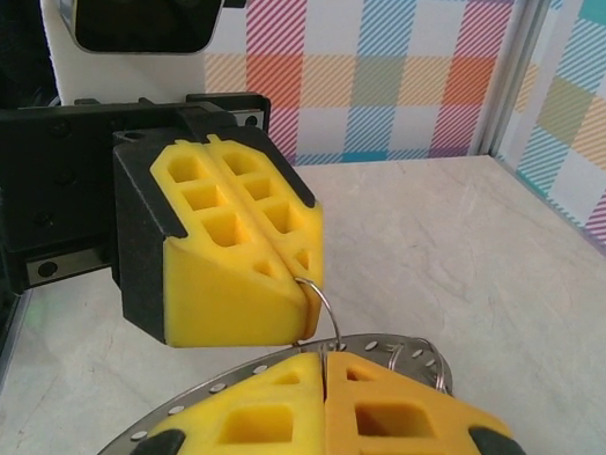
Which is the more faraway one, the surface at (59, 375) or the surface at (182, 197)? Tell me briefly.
The surface at (59, 375) is more distant.

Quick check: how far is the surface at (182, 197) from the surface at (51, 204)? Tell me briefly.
Close to 4.9cm.

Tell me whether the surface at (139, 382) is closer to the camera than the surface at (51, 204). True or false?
False

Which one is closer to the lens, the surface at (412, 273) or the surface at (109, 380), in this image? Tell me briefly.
The surface at (109, 380) is nearer the lens.

